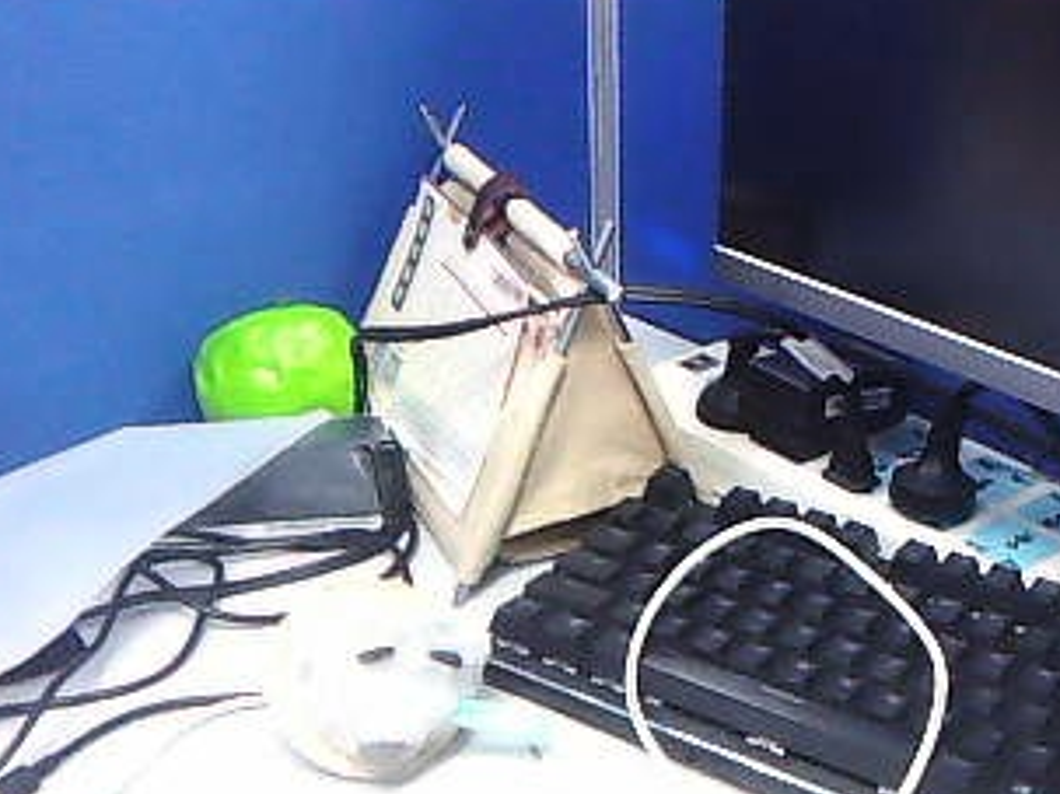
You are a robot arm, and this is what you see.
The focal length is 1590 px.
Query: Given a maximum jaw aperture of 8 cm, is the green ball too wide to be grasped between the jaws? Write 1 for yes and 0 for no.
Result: 0
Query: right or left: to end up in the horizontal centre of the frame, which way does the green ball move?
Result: right
